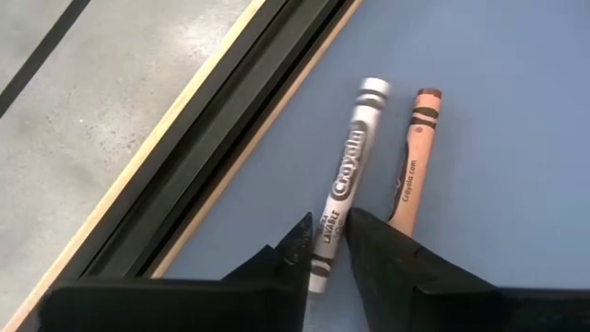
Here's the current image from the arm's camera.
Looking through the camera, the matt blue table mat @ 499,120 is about 10.1cm away.
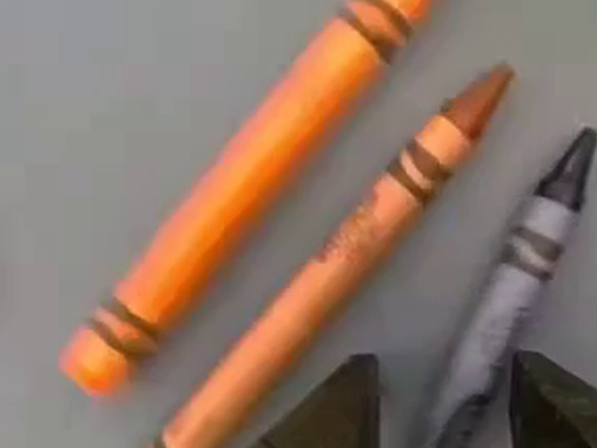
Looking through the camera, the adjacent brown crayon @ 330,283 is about 10.0cm away.
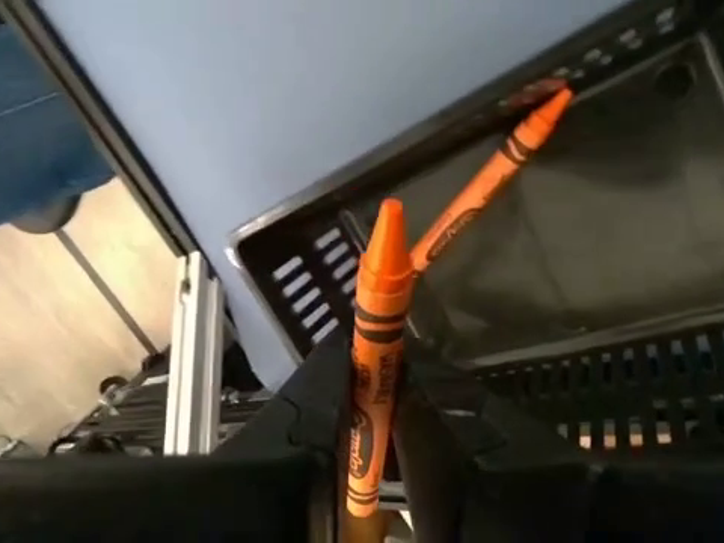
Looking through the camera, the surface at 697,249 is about 16.4cm away.
